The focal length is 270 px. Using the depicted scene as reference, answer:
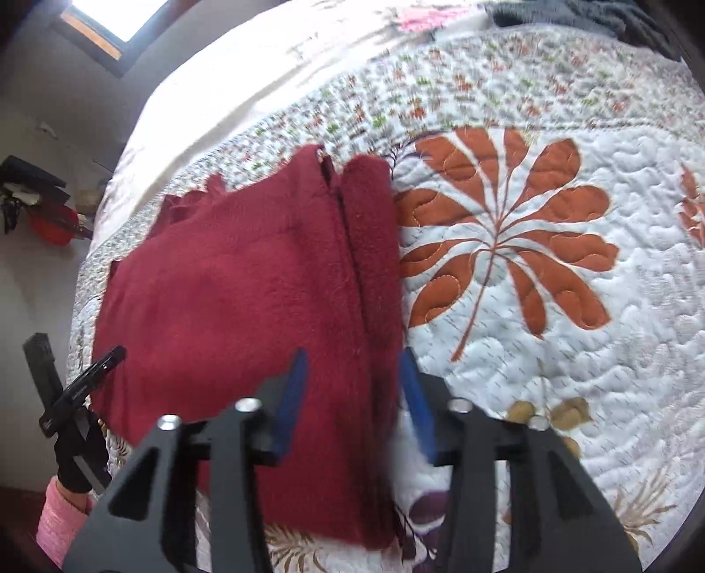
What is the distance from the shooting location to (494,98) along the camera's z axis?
158 mm

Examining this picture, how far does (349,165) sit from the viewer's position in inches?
6.01

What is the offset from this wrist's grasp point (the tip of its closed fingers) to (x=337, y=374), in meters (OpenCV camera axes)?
(-0.010, 0.010, 0.013)

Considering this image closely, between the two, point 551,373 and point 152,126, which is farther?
point 152,126

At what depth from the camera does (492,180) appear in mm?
134

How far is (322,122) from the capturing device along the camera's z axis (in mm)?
242

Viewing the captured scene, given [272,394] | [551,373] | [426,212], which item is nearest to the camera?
[272,394]

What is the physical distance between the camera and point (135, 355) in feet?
0.775

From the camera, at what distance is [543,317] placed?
0.112m

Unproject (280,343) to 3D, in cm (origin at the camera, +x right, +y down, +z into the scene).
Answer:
(-4.8, 3.6, 17.2)

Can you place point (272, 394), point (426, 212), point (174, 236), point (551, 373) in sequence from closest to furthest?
point (272, 394) < point (551, 373) < point (426, 212) < point (174, 236)

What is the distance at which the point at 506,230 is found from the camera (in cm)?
12.5

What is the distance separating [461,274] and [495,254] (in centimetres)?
2.2

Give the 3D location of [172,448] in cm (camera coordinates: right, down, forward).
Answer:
(-5.0, 4.4, 5.3)

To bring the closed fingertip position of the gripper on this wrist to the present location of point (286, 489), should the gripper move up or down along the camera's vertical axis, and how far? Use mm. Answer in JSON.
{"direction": "down", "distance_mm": 83}

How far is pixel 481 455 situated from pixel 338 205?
0.149 m

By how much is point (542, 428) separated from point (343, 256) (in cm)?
12.8

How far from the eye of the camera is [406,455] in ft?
0.400

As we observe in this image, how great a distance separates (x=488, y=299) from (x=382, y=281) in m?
0.057

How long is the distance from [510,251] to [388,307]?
7.2 centimetres

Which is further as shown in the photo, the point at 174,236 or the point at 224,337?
the point at 174,236

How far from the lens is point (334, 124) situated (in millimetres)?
231

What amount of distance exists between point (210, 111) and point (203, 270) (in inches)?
15.97

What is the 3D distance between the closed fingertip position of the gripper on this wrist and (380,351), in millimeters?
17

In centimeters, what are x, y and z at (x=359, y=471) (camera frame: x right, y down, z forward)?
(0.3, 9.9, 12.2)

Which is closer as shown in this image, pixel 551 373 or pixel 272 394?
pixel 272 394

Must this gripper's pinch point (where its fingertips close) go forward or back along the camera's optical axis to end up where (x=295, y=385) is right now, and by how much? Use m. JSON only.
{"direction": "back", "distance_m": 0.034}
